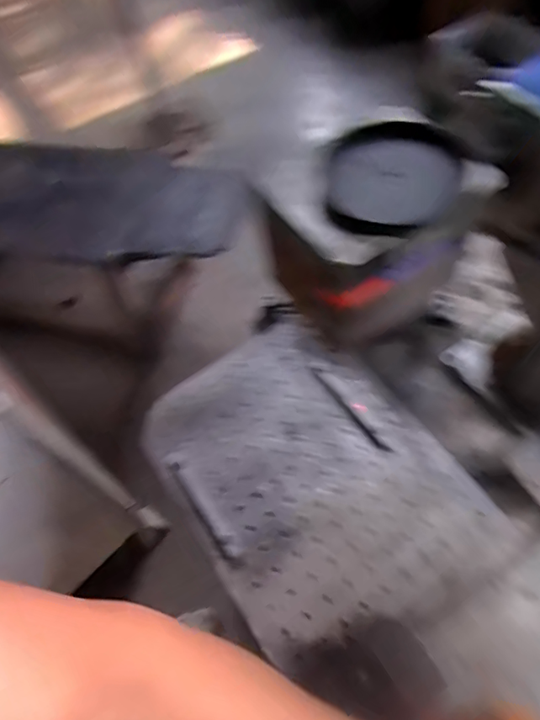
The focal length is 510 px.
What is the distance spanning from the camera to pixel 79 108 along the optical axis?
7.652 feet

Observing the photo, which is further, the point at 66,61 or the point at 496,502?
the point at 66,61

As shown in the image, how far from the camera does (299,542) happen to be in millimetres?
514

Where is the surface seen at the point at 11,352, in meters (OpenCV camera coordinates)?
(-0.713, -0.020, 1.394)

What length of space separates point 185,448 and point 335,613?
232mm

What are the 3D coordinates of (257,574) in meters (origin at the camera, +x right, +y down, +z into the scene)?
(-0.012, 0.211, 0.499)

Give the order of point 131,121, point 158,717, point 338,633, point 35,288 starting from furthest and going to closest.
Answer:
point 131,121 > point 35,288 > point 338,633 > point 158,717

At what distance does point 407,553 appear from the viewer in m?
0.499

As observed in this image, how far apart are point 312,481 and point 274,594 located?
0.119m

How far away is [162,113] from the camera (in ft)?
6.758

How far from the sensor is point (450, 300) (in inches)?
25.59

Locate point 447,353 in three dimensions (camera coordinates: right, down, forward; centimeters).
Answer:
(21.5, -0.8, 61.0)

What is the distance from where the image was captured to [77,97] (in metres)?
2.363

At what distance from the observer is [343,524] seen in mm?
521

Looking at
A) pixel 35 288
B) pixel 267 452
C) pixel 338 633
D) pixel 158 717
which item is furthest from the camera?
pixel 35 288

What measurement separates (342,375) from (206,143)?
71.02 inches

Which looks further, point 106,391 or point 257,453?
point 106,391

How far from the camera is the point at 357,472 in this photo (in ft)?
1.798

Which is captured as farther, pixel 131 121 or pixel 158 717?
pixel 131 121

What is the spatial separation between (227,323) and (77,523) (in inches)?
28.78

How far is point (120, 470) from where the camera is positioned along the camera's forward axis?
146.0cm

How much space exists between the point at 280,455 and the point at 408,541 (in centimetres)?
15.9

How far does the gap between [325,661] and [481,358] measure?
0.369 m
